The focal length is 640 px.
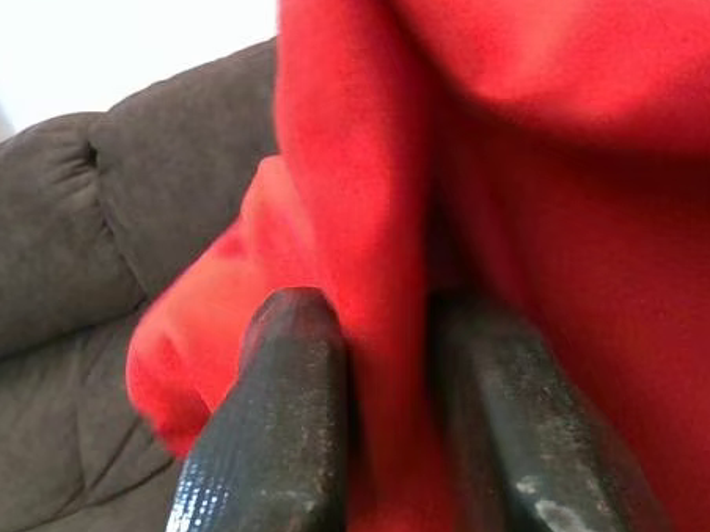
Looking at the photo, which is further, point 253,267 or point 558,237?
point 253,267

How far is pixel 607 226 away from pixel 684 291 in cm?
1.3

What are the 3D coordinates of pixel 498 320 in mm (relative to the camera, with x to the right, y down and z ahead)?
(18, 7, 78)

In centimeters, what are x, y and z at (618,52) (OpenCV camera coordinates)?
(2.9, -2.3, 6.9)

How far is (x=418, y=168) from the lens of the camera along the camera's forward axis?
0.08 metres

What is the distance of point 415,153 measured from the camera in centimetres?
7.8

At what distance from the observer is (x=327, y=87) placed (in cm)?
7.6

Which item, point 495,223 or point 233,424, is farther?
point 495,223

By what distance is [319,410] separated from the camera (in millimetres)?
63

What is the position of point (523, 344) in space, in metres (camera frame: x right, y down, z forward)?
(0.019, 0.009, 0.072)

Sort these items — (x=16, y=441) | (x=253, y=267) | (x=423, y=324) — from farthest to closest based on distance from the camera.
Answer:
1. (x=16, y=441)
2. (x=253, y=267)
3. (x=423, y=324)

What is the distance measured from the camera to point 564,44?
2.77 inches

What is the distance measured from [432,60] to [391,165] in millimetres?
14

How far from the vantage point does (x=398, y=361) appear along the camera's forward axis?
7.8 cm

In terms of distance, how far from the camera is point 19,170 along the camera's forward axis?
626mm

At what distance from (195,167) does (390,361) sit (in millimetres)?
528

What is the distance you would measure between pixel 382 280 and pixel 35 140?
0.67m

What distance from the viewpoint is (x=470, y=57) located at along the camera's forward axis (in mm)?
74

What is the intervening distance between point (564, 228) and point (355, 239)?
0.03 meters

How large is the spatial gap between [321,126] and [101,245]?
61.1cm

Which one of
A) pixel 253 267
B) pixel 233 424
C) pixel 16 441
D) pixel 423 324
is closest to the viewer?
pixel 233 424

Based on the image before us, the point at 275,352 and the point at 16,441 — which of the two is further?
the point at 16,441

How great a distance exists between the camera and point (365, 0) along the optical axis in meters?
0.07
